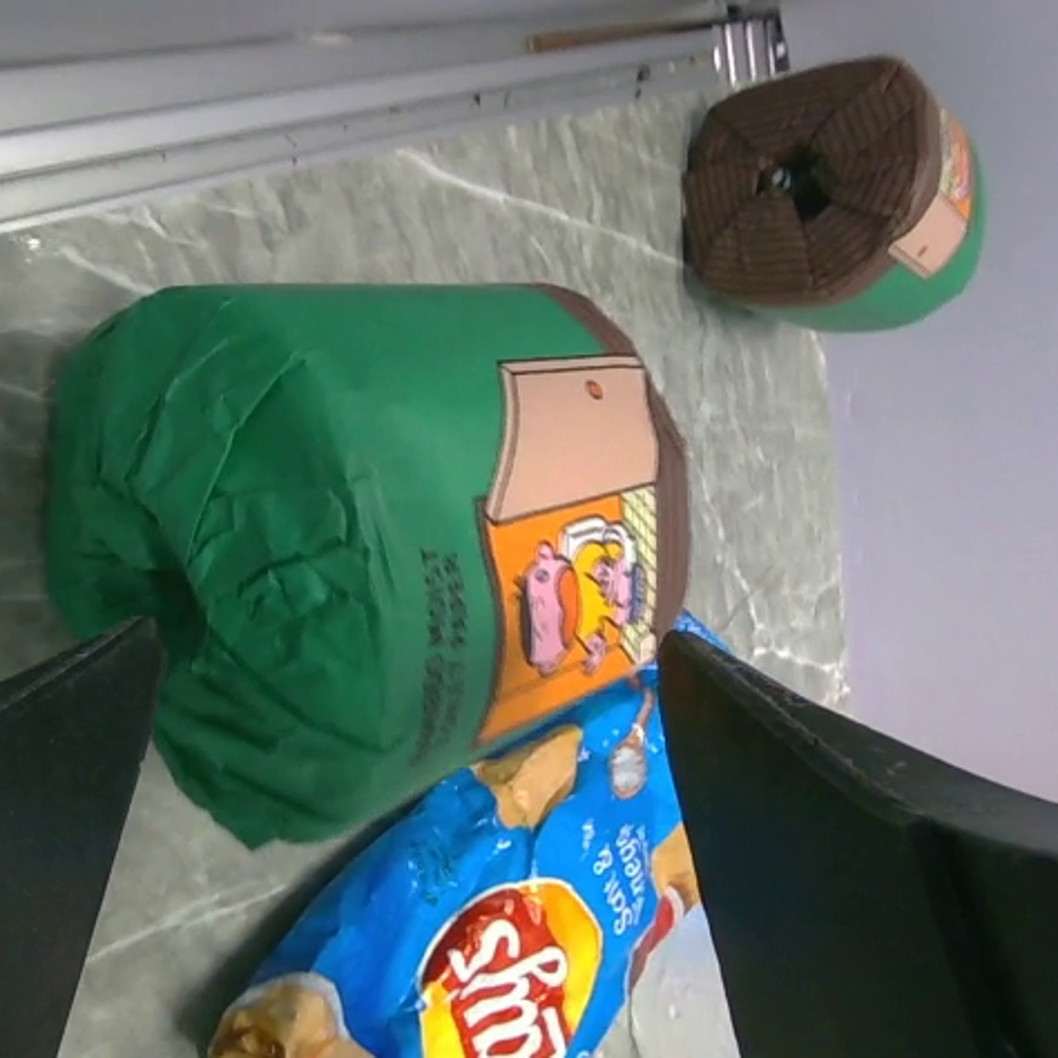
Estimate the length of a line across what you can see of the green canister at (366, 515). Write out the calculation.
Physical span ≈ 9.8 cm
Edge pixels: (243, 287), (491, 744)
Span in the image = √((491 - 243)² + (744 - 287)²) = 520 px
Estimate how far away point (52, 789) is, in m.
0.109
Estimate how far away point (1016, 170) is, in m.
0.481
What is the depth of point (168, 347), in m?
0.152
